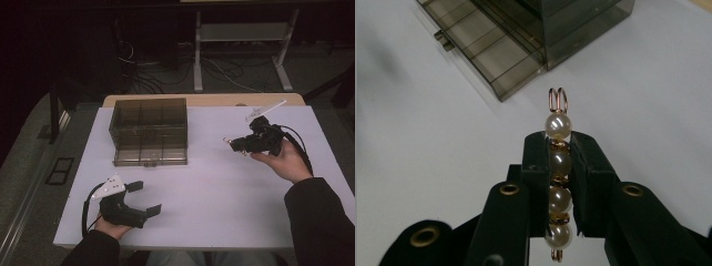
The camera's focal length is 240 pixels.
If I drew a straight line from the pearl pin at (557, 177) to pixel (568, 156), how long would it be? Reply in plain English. Roughly 0.9 cm in a straight line.
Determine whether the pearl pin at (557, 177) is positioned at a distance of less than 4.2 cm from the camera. no
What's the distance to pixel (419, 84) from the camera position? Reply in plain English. Around 29.3 cm.
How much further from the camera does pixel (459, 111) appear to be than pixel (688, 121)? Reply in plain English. 4.4 cm, approximately.
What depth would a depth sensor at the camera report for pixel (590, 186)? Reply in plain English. The camera is 7.1 cm from pixel (590, 186).
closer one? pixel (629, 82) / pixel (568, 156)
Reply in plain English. Pixel (568, 156).
